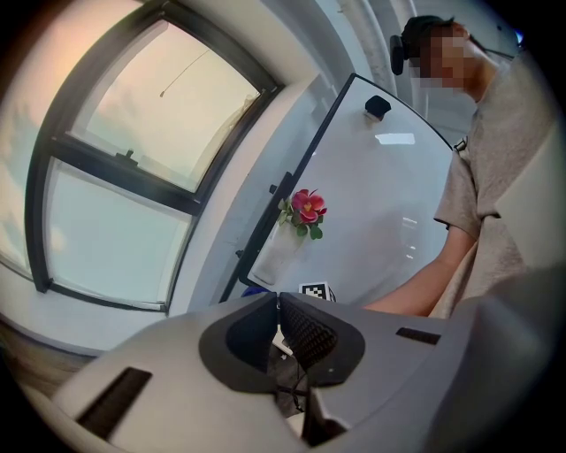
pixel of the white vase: <279, 252>
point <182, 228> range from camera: 60.5 cm.
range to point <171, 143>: 46.3 cm.
